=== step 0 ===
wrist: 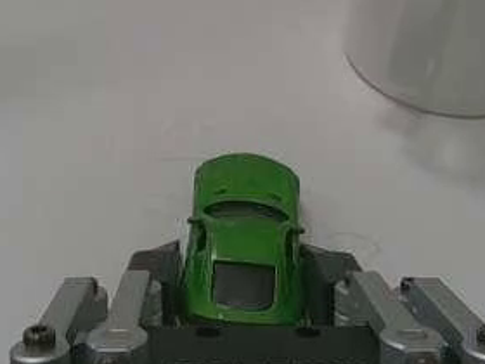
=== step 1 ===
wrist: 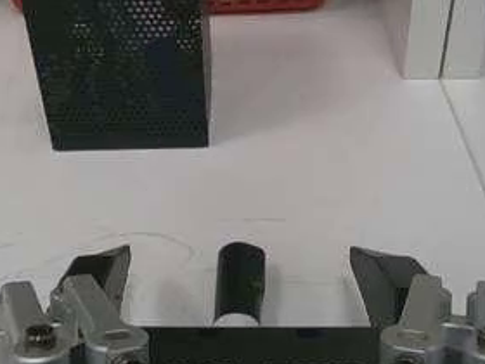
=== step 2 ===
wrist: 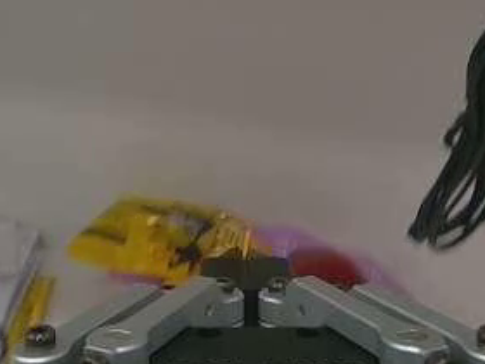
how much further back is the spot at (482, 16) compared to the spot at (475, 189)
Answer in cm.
19.4 cm

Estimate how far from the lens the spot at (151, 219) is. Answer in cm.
48.2 cm

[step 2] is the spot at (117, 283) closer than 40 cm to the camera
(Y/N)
N

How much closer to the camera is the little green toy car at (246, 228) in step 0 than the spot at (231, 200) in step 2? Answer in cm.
35.3 cm

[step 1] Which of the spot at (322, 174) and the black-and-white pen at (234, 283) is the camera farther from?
the spot at (322, 174)

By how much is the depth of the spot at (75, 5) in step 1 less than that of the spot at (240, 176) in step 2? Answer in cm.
30.2 cm

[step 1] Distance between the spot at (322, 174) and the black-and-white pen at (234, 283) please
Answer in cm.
8.0 cm

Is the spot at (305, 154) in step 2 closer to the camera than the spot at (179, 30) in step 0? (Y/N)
N

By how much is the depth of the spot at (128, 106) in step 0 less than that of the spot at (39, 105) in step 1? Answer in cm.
4.3 cm

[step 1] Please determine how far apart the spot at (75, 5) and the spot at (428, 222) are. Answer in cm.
15.6 cm

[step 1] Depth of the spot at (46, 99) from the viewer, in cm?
27.8 cm

